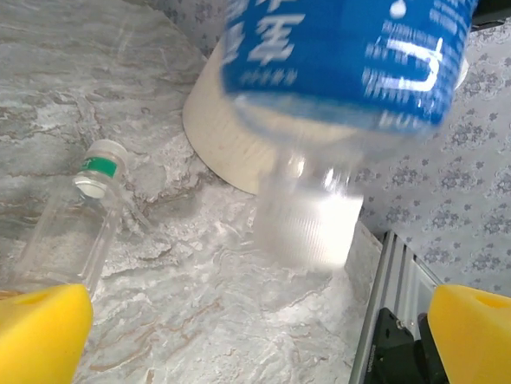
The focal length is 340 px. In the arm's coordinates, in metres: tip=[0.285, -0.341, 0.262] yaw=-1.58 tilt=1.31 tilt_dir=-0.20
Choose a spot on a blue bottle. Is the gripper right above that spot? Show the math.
Blue bottle: at (343, 56)
Going straight down, the gripper lands: below the image
Offset right in the image: about -0.011 m
Offset up in the image: about 0.043 m
Image right, in the arm's axes = (cos(yaw), sin(yaw)) = (cos(-1.58), sin(-1.58)) = (-0.009, -1.000)
Image up, in the arm's axes = (-sin(yaw), cos(yaw)) = (1.000, -0.009)
Move = offset right * image right + offset up * image up = -0.011 * (-0.009, -1.000) + 0.043 * (1.000, -0.009) = (0.043, 0.011) m
Target = tip + move = (0.285, -0.341) + (0.043, 0.011) = (0.328, -0.330) m
Distance to move = sqrt(0.043^2 + 0.011^2) = 0.044 m
Lined up (within 0.02 m)? 0.044 >= 0.02, so no
